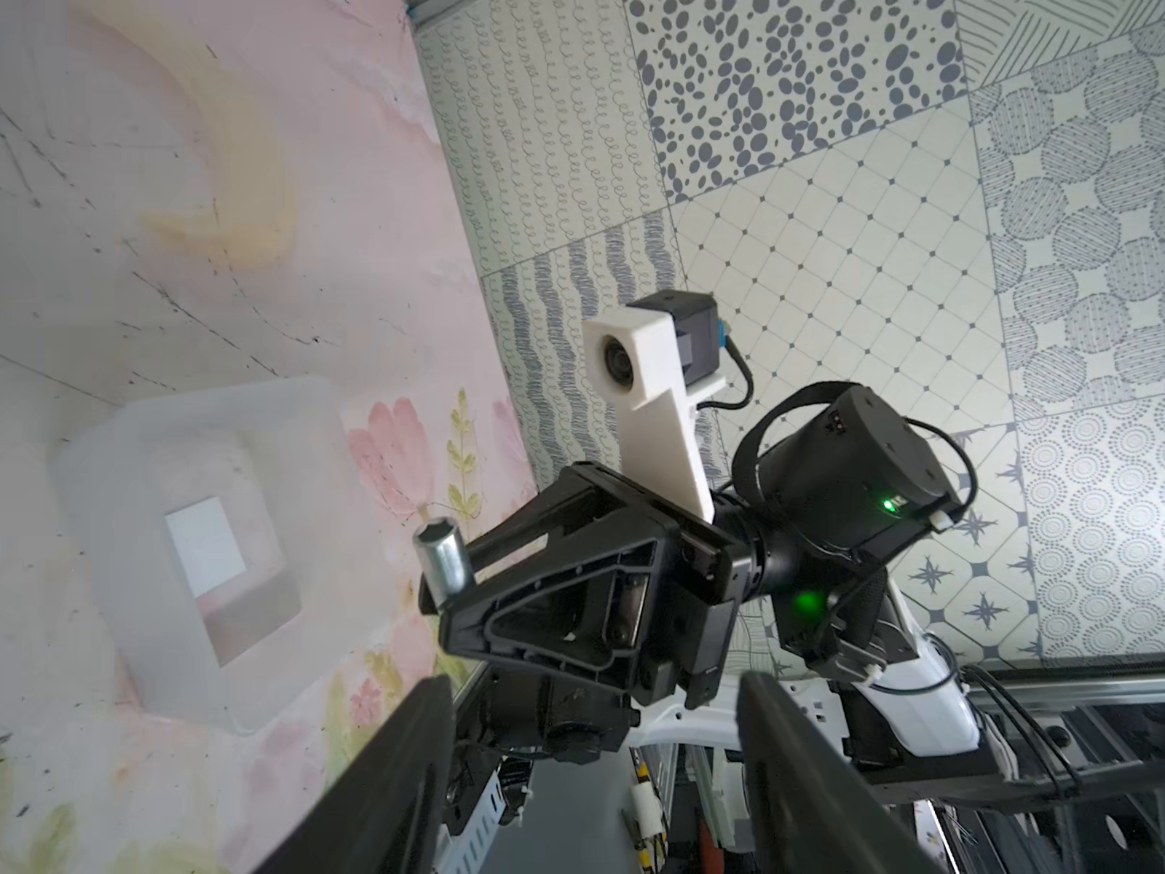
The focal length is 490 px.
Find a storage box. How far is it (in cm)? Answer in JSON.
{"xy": [125, 576], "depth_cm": 21.9}
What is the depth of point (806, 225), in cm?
61.2
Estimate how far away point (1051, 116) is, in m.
0.524
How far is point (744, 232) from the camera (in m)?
0.633
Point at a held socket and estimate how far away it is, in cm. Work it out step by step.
Location: (444, 559)
Opposite edges: (431, 521), (455, 596)
Apparent span = √((455 − 431)² + (596 − 521)²) = 79 px
Physical span ≈ 2.4 cm
Distance = focal length × physical span / apparent span = 490 × 2.4 / 79 = 14.9 cm
